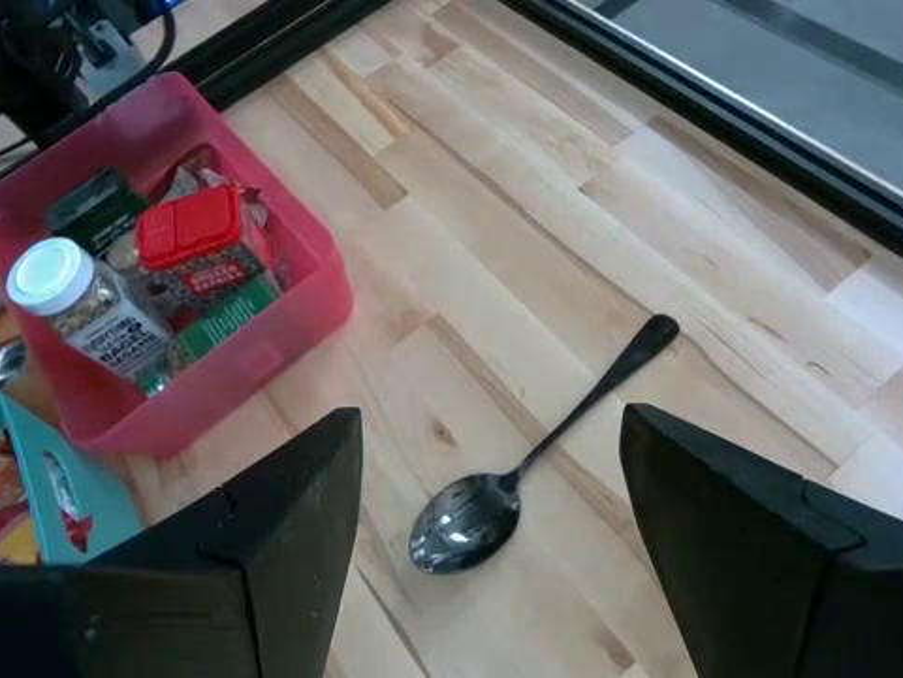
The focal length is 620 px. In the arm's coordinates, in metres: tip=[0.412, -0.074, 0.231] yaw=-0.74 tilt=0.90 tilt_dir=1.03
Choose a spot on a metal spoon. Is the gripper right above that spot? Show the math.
Metal spoon: at (469, 522)
Going straight down, the gripper lands at: (583, 598)
Gap right in the picture ≈ -0.055 m
Gap up in the picture ≈ 0.038 m
Picture right, in the arm's axes = (cos(yaw), sin(yaw)) = (cos(-0.74), sin(-0.74)) = (0.738, -0.674)
Picture up, in the arm's axes = (-sin(yaw), cos(yaw)) = (0.674, 0.738)
Move = gap right × picture right + gap up × picture up = -0.055 × (0.738, -0.674) + 0.038 × (0.674, 0.738) = (-0.015, 0.065) m
New position = tip + move = (0.412, -0.074) + (-0.015, 0.065) = (0.397, -0.009) m
Length of the move = √((-0.015)² + 0.065²) = 0.067 m
Lined up (within 0.02 m)? 0.067 ≥ 0.02, so no
